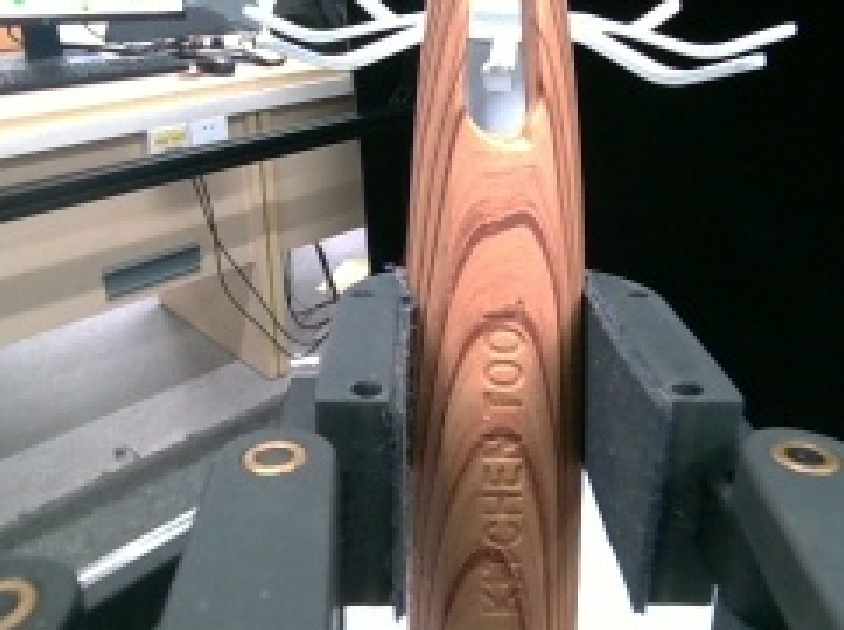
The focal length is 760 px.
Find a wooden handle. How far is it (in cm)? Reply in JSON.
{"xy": [499, 187], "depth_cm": 9.7}
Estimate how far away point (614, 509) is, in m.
0.089
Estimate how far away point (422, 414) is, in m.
0.102
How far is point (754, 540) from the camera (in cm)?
6.6
